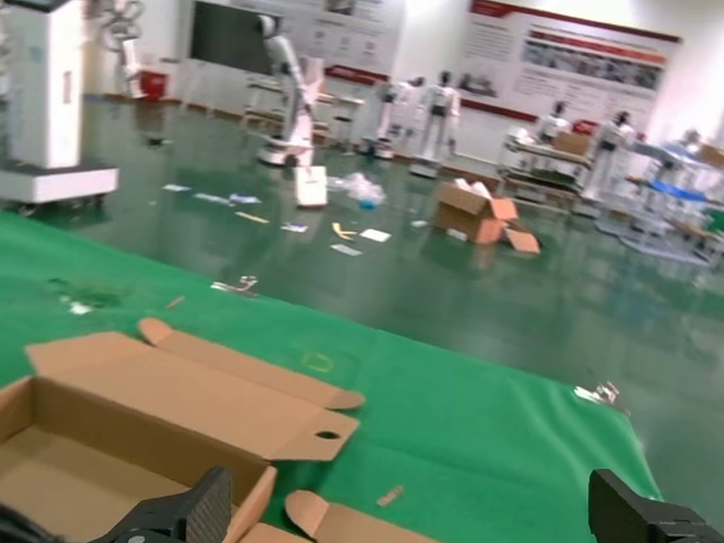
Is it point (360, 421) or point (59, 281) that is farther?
point (59, 281)

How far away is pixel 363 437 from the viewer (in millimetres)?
535

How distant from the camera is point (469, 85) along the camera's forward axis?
5.810 metres

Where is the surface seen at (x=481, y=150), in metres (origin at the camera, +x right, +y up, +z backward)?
(1.433, 1.453, -5.959)

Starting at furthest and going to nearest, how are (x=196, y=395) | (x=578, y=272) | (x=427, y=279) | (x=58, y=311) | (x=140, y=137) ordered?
1. (x=140, y=137)
2. (x=578, y=272)
3. (x=427, y=279)
4. (x=58, y=311)
5. (x=196, y=395)

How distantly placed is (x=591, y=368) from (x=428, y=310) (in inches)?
35.00

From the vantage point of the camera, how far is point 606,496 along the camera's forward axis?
0.459 ft

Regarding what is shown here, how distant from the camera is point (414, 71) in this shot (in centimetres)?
589.4

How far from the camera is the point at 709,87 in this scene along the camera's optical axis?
5112 millimetres

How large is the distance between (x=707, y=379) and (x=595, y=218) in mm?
3270

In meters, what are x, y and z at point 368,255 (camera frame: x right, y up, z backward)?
(0.047, 0.110, -3.465)

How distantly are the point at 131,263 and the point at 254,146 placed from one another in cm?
525.3

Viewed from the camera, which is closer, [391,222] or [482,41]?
[391,222]

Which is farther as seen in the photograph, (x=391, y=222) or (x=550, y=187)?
(x=550, y=187)

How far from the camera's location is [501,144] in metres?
5.852

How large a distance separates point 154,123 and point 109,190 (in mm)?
3228

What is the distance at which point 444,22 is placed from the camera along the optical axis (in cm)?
564.4

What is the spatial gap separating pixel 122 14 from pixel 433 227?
106.20 inches

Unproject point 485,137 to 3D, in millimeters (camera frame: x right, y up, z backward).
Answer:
(1467, 1594, -5904)

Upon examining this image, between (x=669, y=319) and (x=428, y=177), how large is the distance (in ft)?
10.654

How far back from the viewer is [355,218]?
414.9 cm

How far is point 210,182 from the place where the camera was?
429.9 centimetres

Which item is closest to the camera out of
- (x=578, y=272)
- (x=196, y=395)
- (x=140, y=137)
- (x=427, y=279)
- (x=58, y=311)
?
(x=196, y=395)
